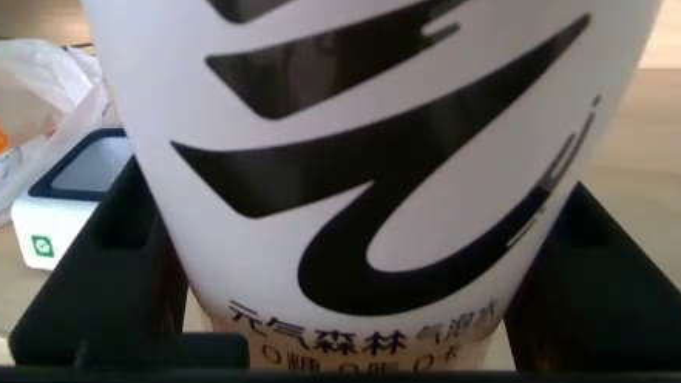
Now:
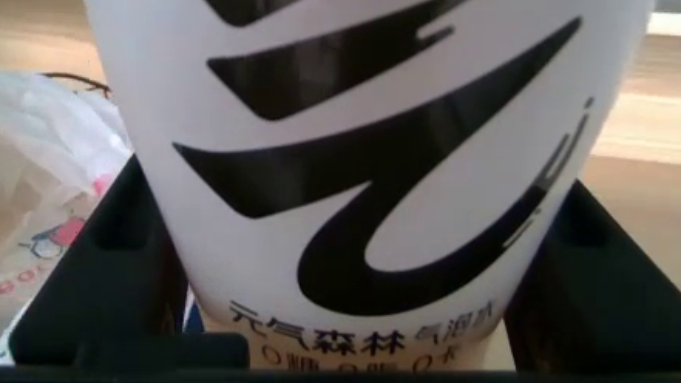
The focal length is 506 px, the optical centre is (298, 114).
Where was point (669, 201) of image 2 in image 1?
hidden
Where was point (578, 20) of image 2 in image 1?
on the gripper
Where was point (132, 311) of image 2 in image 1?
on the gripper
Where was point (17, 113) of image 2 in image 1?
[32, 67]
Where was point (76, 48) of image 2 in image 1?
hidden
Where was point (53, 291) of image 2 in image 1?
on the gripper
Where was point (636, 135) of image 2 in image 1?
hidden
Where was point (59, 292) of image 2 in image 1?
on the gripper
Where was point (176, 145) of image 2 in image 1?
on the gripper
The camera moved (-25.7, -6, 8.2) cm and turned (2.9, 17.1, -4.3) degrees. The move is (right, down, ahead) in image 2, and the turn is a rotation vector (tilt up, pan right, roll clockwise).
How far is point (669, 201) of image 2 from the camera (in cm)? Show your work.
Match in image 1: hidden, so can't triangulate
Depth by eye ≈ 46.0 cm
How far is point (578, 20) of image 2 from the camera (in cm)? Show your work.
Match in image 1: it moves with the camera, so can't triangulate
Depth by eye ≈ 5.0 cm
